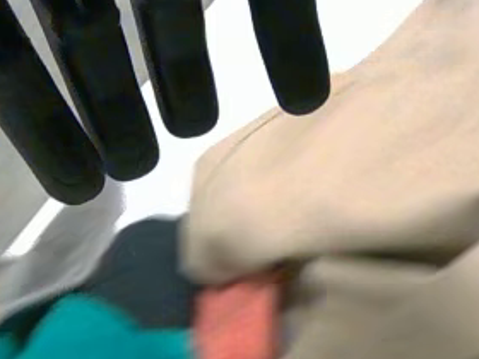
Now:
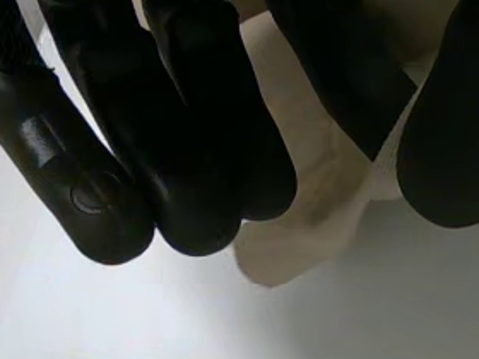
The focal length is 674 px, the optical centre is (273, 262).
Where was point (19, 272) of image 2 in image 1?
[167, 158]
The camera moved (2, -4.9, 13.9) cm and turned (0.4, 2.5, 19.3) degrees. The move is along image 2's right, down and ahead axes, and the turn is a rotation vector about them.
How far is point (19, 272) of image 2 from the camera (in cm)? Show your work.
Match in image 1: (167, 158)
Lens distortion: small
With the camera's turn undone = (167, 158) rotated by (-0.4, -2.5, -19.3) degrees = (109, 208)
Disparity in x = 109 - 19 = 90 px
Pixels from centre = 109 - 273 = -164 px
Depth = (focal length · move right - pixels from centre · move ahead) / disparity = (674 · 2 - (-164) · 13.9) / 90 = (1348 - (-2279.6)) / 90 = 3627.6 / 90 = 40.3 cm
